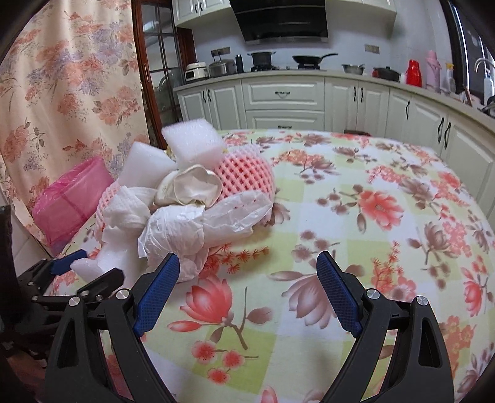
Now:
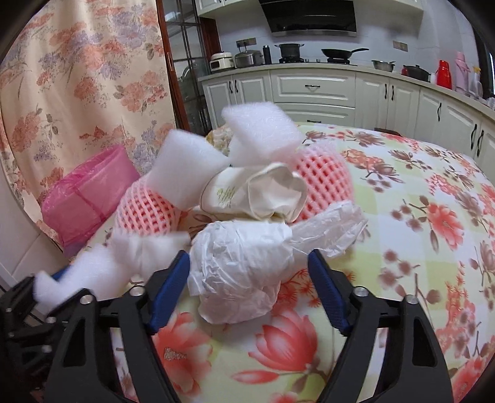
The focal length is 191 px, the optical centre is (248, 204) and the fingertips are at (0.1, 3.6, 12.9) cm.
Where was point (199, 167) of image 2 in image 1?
[153, 171]
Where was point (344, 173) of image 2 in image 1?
[261, 169]
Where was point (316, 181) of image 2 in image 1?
[232, 177]
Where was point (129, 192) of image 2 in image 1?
[102, 195]
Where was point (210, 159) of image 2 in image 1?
[162, 164]
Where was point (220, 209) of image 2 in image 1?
[162, 200]
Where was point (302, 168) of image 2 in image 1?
[223, 167]
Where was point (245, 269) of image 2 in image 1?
[166, 236]
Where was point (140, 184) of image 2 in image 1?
[110, 187]
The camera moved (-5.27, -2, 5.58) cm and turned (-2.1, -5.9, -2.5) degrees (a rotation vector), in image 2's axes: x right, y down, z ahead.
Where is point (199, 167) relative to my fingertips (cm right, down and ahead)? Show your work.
In image 1: (153, 171)
Lens distortion: too large to triangulate
Depth ≈ 16.7 cm
Right of the camera = (x - centre x) × depth / focal length = (199 - 248) × 16.7 / 191 = -4.3 cm
Down from the camera = (y - centre y) × depth / focal length = (167 - 204) × 16.7 / 191 = -3.2 cm
Offset = (right, down, depth) - fingertips = (-4.3, -3.2, 16.7) - (0.1, 3.6, 12.9) = (-4.4, -6.8, 3.8) cm
Between the fingers? no
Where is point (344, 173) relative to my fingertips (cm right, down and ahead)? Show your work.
In image 1: (261, 169)
Lens distortion: too large to triangulate
Depth ≈ 16.6 cm
Right of the camera ≈ 9.3 cm
Down from the camera ≈ -3.1 cm
Offset = (right, down, depth) - fingertips = (9.3, -3.1, 16.6) - (0.1, 3.6, 12.9) = (9.2, -6.7, 3.7) cm
Between the fingers? no
